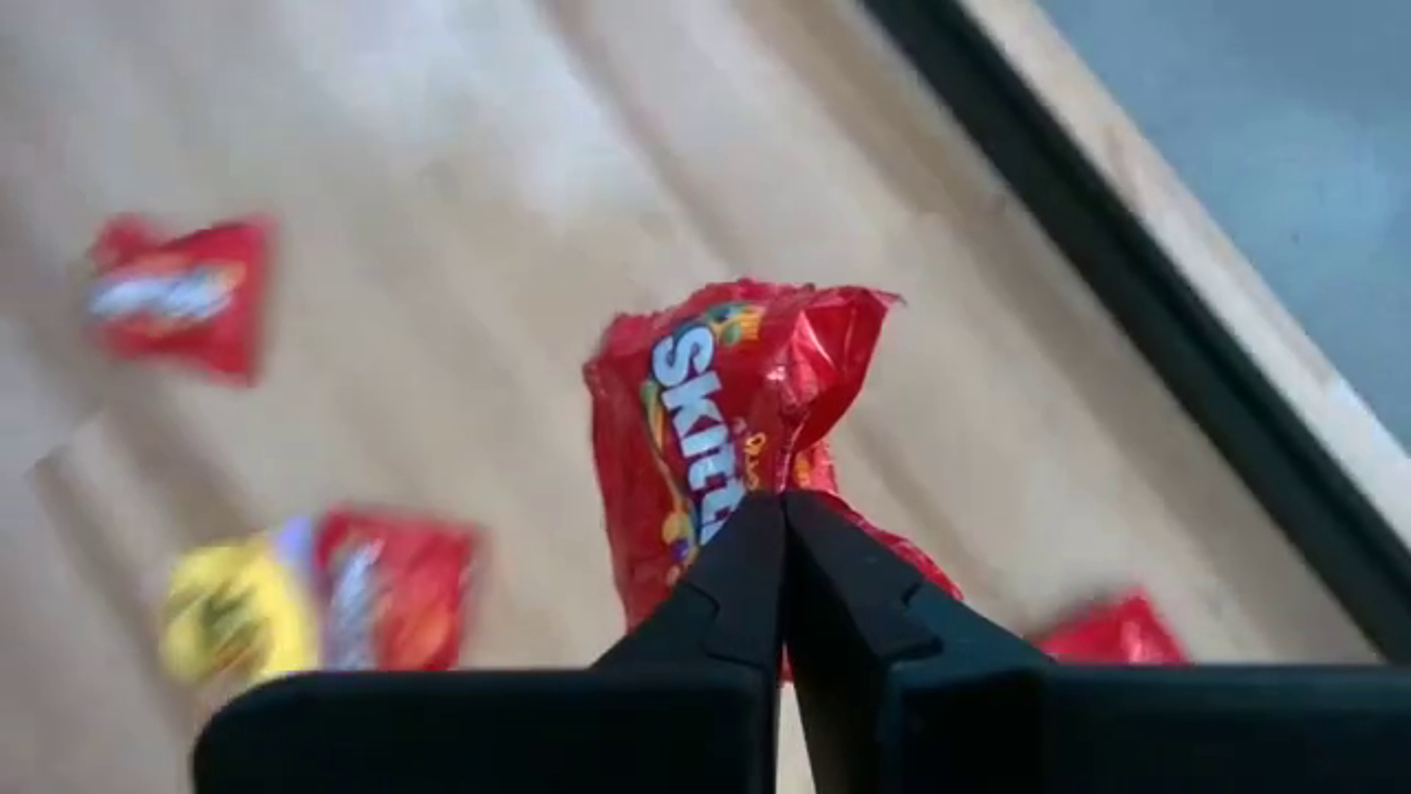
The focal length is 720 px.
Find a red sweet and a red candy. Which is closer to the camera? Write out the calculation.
Red sweet: at (179, 287), depth ~ 29.2 cm
Red candy: at (722, 376), depth ~ 12.0 cm
Compare the depths: 12.0 < 29.2
Answer: red candy
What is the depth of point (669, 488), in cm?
12.8
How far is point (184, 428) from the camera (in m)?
0.308
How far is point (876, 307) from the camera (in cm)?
11.6
